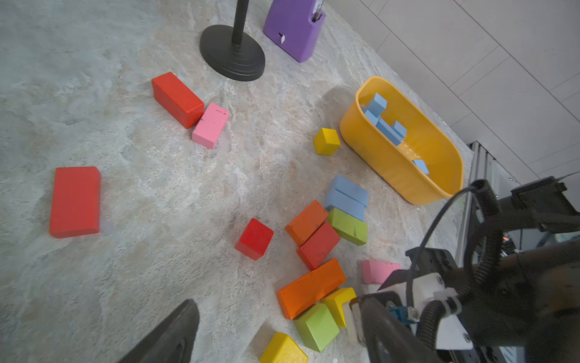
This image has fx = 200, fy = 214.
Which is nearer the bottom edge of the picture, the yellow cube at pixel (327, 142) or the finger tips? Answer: The finger tips.
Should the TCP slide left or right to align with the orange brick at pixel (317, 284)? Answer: Right.
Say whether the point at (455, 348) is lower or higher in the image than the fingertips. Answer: Lower.
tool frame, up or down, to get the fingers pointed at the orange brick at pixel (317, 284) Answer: Down.
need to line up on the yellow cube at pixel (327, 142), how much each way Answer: 2.7 inches to the right; 0.2 inches up.
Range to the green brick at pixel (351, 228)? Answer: Around 11.0 inches.
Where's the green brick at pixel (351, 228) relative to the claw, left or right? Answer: Right.
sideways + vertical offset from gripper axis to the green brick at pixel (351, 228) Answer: 3.7 inches to the right; 3.3 inches down.
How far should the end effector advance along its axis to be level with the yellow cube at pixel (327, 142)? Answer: Around 9.7 inches.
